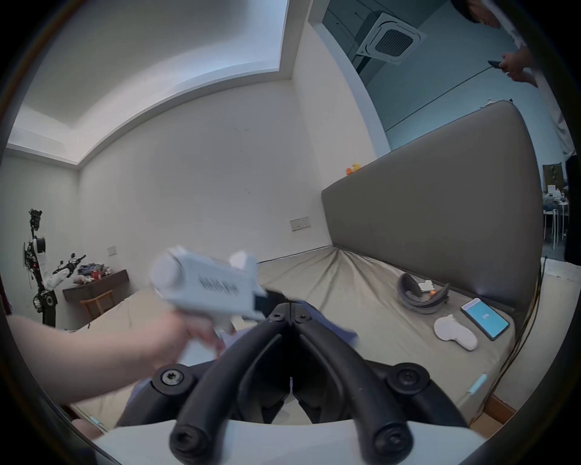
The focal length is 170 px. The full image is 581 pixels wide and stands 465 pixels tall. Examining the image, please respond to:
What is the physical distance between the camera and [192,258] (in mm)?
146

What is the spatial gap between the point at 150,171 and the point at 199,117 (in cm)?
75.3

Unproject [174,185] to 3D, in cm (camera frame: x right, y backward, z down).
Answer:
(-111.0, -136.1, -45.6)

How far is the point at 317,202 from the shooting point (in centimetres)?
153.5

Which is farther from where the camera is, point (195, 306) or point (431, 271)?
point (431, 271)

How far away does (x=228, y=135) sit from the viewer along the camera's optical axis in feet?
4.579

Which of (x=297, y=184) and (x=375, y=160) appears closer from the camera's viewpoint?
(x=375, y=160)

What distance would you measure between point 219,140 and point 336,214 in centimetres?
126.2

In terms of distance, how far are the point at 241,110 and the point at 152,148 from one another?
1042mm

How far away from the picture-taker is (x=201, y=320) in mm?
149

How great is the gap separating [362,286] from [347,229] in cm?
55.8

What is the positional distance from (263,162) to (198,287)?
1.489 meters

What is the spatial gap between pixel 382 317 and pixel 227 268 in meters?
0.459

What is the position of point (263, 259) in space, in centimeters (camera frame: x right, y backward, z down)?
(-24.2, -151.8, 24.0)

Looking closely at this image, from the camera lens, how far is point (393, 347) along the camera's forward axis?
0.294 meters

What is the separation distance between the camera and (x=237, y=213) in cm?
146.3

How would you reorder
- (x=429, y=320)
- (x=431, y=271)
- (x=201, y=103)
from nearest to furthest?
(x=429, y=320) < (x=431, y=271) < (x=201, y=103)

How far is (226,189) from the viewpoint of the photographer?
143.5cm

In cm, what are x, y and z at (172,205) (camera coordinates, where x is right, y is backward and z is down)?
(-112.7, -137.1, -26.4)

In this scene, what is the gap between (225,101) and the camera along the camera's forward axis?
1354 millimetres

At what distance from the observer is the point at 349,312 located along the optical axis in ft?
1.623

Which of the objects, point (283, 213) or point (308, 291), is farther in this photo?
point (283, 213)

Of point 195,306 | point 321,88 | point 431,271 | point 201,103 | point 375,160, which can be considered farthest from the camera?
point 201,103
